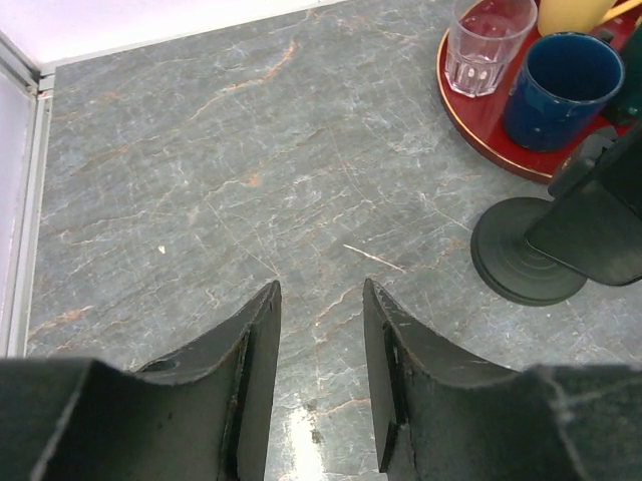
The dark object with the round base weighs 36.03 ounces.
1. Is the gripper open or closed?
The gripper is open.
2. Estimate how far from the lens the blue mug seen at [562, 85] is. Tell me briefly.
Roughly 41.9 cm.
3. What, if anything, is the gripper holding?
Nothing
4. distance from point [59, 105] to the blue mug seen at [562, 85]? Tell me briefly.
That's roughly 62.8 cm.
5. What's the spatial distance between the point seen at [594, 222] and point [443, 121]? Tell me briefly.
About 26.3 cm.
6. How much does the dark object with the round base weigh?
36.03 ounces
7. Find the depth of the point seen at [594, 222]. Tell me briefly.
23.2 cm from the camera.
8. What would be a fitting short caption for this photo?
Cups on a red tray on a grey marbled surface
